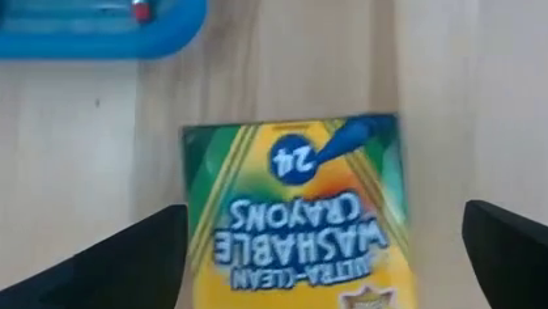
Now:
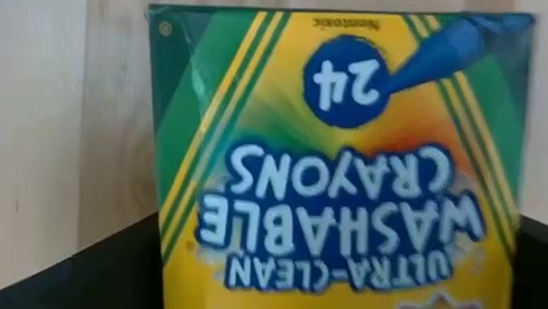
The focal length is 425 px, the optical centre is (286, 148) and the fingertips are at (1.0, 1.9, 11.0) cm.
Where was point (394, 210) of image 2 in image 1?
[329, 233]
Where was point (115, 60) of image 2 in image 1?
[154, 159]
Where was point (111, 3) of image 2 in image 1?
[149, 125]
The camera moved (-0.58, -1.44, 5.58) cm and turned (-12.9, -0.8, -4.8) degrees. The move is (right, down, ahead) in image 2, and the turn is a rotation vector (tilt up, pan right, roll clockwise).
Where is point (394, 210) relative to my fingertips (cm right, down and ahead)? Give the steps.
In image 1: (329, 233)
Lens distortion: small
Corrected for the turn = (329, 233) rotated by (12.9, 0.8, 4.8) degrees = (331, 140)
Shift in y = 140 - 210 = -70 px
Pixels from centre = 140 - 148 = -8 px
Depth = (focal length · move down - pixels from centre · move ahead) / shift = (425 · (-1.44) - (-8) · 5.58) / (-70) = (-612 - (-44.64)) / (-70) = -567.36 / (-70) = 8.1 cm
Right of the camera = (x - centre x) · depth / focal length = (394 - 286) · 8.1 / 425 = 2.1 cm
Down from the camera = (y - centre y) · depth / focal length = (210 - 148) · 8.1 / 425 = 1.2 cm
Offset = (right, down, depth) - fingertips = (2.1, 1.2, 8.1) - (1.0, 1.9, 11.0) = (1.1, -0.7, -2.9) cm
Between the fingers? maybe
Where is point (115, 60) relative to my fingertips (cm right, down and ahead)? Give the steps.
In image 1: (154, 159)
Lens distortion: small
Corrected for the turn = (154, 159) rotated by (12.9, 0.8, 4.8) degrees = (161, 51)
Shift in x = 161 - 115 = 46 px
Pixels from centre = 161 - 286 = -125 px
Depth = (focal length · move right - pixels from centre · move ahead) / shift = (425 · (-0.58) - (-125) · 5.58) / 46 = (-246.5 - (-697.5)) / 46 = 451 / 46 = 9.8 cm
Right of the camera = (x - centre x) · depth / focal length = (115 - 286) · 9.8 / 425 = -3.9 cm
Down from the camera = (y - centre y) · depth / focal length = (60 - 148) · 9.8 / 425 = -2.0 cm
Offset = (right, down, depth) - fingertips = (-3.9, -2.0, 9.8) - (1.0, 1.9, 11.0) = (-4.9, -3.9, -1.2) cm
Between the fingers? no
